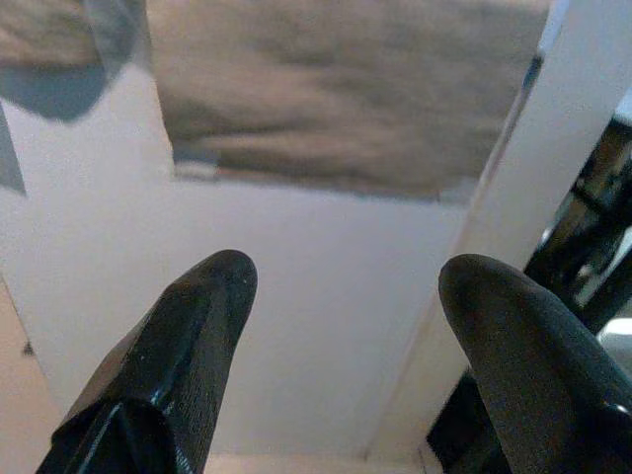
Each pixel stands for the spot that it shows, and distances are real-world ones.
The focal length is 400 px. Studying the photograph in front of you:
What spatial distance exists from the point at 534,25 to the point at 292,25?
0.206 m

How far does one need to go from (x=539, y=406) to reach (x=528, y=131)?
407 mm

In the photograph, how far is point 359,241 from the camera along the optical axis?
48.7 cm

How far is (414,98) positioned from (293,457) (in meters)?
0.713

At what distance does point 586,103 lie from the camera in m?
0.394

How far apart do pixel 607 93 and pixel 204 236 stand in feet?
1.454

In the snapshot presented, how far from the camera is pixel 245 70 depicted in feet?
1.116

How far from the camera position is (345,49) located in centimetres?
33.9

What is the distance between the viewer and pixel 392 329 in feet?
1.943

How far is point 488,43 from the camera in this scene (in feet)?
1.131

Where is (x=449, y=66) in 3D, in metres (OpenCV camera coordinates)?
(0.116, -0.150, 0.354)

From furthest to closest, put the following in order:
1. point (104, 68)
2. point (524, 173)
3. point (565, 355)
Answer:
point (524, 173)
point (104, 68)
point (565, 355)

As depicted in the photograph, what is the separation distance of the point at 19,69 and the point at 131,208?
15.6 cm

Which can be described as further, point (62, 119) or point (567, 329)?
point (62, 119)

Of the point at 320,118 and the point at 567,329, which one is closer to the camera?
the point at 567,329

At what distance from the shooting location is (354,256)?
1.642ft

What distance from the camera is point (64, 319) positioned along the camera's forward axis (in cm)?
54.1

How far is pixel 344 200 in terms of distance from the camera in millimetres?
450

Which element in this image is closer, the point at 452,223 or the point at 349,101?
the point at 349,101

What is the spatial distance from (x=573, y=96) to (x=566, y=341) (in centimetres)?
41.3

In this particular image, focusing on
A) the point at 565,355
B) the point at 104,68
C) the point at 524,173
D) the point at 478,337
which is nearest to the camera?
the point at 565,355

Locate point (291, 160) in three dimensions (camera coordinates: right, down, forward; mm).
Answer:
(-27, -76, 405)

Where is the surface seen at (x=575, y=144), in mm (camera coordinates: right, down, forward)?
(271, -97, 421)
